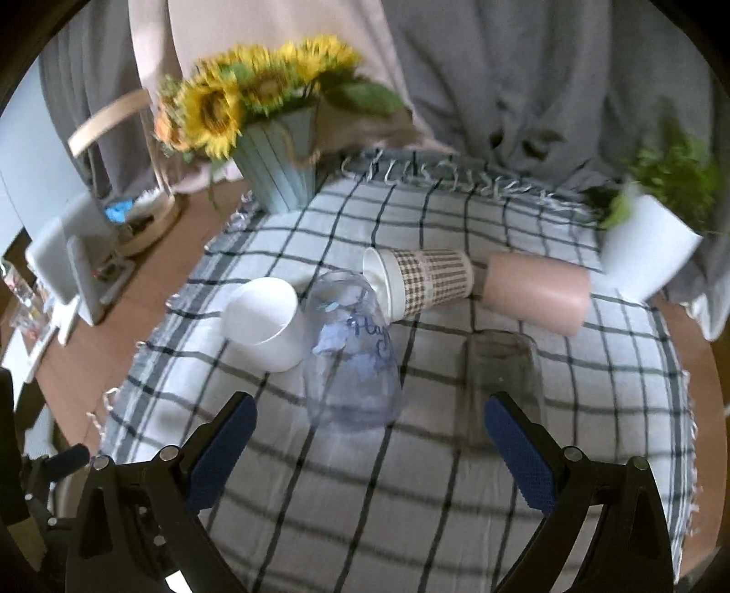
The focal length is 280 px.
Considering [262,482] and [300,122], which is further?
[300,122]

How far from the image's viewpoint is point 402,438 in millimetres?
207

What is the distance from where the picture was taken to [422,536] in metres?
0.156

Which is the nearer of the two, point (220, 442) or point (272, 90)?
point (220, 442)

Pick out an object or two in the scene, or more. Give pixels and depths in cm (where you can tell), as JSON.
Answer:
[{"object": "white cup", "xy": [263, 322], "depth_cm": 24.4}, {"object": "pink cup", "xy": [536, 292], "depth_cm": 22.5}, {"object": "clear glass", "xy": [502, 374]}, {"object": "checked paper cup", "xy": [424, 281], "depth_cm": 23.4}, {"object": "checked cloth", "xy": [411, 479], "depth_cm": 18.6}, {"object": "green plant", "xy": [648, 247]}]

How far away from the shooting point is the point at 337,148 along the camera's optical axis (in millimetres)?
436

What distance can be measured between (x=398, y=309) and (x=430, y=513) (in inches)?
6.61

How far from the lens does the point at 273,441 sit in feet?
0.683

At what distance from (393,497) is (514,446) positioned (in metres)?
0.140

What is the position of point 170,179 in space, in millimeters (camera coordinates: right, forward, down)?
(-480, 496, -323)

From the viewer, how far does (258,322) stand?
0.243m

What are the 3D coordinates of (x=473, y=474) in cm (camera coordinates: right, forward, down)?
(8.3, 18.3, 12.8)

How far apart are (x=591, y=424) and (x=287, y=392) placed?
0.293m

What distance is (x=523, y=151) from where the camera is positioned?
0.356m

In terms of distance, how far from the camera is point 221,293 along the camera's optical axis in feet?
1.016

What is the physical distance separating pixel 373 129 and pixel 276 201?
20.8cm

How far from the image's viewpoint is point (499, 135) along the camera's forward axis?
0.345 meters

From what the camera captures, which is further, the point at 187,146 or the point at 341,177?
the point at 341,177
